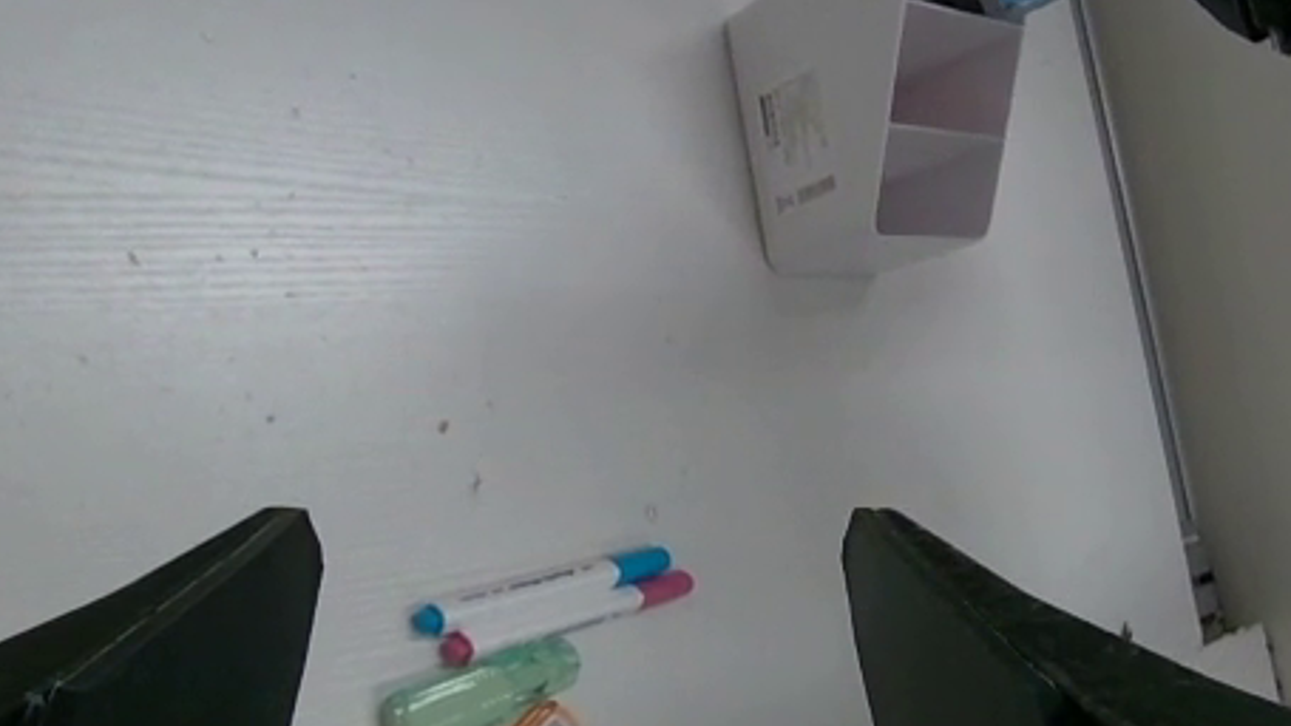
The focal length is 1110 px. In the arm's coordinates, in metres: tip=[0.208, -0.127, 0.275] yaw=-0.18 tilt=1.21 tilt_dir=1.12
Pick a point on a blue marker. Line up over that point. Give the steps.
Blue marker: at (648, 562)
Spot straight below the gripper: (126, 618)
Error right in the image ≈ 0.210 m
Error up in the image ≈ 0.030 m
Image right, in the arm's axes = (cos(yaw), sin(yaw)) = (cos(-0.18), sin(-0.18)) = (0.984, -0.179)
Image up, in the arm's axes = (-sin(yaw), cos(yaw)) = (0.179, 0.984)
Move = error right × image right + error up × image up = 0.210 × (0.984, -0.179) + 0.030 × (0.179, 0.984) = (0.212, -0.008) m
New position = tip + move = (0.208, -0.127) + (0.212, -0.008) = (0.420, -0.135) m
Distance to move = √(0.212² + (-0.008)²) = 0.212 m
Lined up to begin with (within 0.02 m)? 0.212 ≥ 0.02, so no
